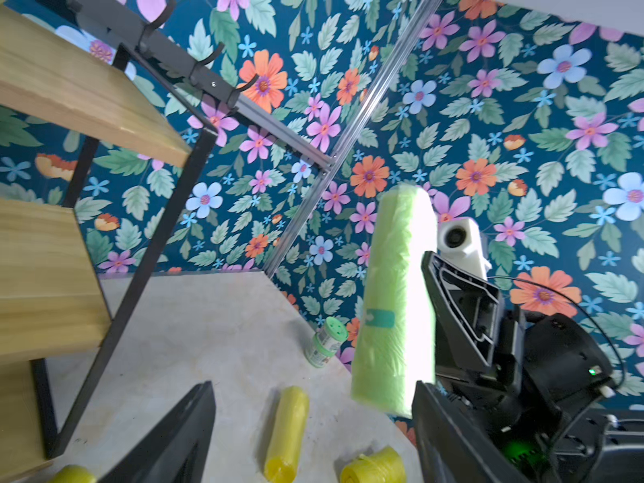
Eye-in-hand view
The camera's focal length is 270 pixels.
<question>If you stretched a string from the spot at pixel (10, 174) straight to the spot at pixel (449, 405), how long would it be? (in meters)</question>
<answer>0.562</answer>
<question>If you stretched a string from the spot at pixel (507, 344) straight to the spot at pixel (397, 161), how long would it be? (in meters)</question>
<answer>0.675</answer>
<question>If you stretched a string from the spot at pixel (363, 55) straight to the spot at pixel (585, 438), how long would it be? (in meters)</question>
<answer>0.765</answer>
<question>Work out whether the spot at pixel (10, 174) or the spot at pixel (397, 161) is the more distant one.</question>
<answer>spot at pixel (397, 161)</answer>
<question>Can you tell how far the spot at pixel (449, 405) is from the camera? (in meters)</question>
<answer>0.081</answer>
<question>The spot at pixel (585, 438) and the spot at pixel (363, 55): which is further from the camera?</question>
<answer>spot at pixel (363, 55)</answer>
